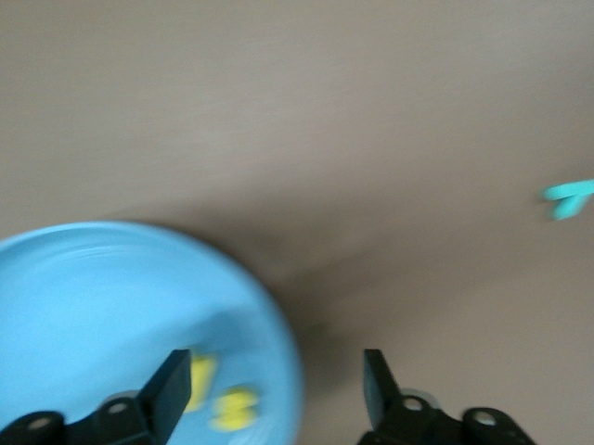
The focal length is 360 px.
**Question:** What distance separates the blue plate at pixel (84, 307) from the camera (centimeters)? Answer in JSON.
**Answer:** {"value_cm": 19.8}

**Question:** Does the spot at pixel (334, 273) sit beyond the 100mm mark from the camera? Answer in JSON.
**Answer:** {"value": true}

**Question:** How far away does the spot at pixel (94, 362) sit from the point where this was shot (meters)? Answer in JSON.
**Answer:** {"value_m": 0.202}

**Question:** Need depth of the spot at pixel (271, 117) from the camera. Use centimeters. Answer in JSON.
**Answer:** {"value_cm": 20.3}

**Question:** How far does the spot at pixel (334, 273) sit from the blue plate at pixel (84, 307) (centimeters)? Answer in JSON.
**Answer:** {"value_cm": 14.3}

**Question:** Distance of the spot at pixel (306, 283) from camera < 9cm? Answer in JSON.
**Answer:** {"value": false}

